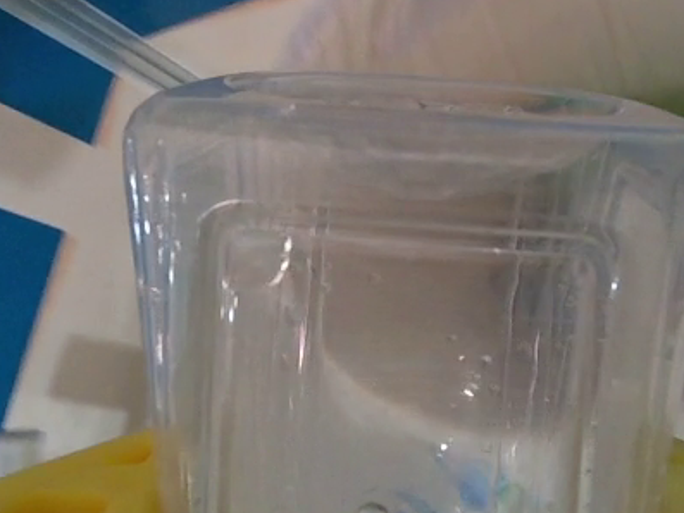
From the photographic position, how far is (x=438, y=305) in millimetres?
78

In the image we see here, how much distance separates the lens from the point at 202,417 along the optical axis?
79 millimetres

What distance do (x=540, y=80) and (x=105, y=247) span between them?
1.964ft

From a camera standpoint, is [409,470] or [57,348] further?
[57,348]

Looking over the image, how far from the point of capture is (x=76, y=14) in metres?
0.780

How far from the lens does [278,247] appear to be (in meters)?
0.076

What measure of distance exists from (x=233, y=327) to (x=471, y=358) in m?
0.028

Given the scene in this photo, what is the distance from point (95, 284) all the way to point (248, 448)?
80.0 cm

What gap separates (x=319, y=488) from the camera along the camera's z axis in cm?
8.3

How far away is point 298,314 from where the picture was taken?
0.078 metres

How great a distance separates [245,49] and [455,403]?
2.578ft

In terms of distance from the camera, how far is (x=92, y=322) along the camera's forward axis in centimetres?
82.5

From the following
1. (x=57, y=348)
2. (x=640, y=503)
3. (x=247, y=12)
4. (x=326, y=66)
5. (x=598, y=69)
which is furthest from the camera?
(x=57, y=348)

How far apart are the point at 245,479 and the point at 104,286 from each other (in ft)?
2.638

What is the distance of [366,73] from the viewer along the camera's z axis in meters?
0.354

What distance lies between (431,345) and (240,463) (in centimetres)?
2.6

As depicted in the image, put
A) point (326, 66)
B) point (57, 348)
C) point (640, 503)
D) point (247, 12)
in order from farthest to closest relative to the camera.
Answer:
point (57, 348) > point (247, 12) > point (326, 66) > point (640, 503)

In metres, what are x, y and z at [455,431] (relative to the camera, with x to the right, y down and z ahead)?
(0.014, 0.021, 0.082)

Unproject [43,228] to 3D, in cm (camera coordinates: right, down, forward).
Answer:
(-33.2, -3.3, 77.8)

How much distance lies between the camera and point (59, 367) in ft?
2.602

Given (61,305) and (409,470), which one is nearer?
(409,470)

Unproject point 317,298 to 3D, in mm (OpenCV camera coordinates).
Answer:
(-3, 5, 78)
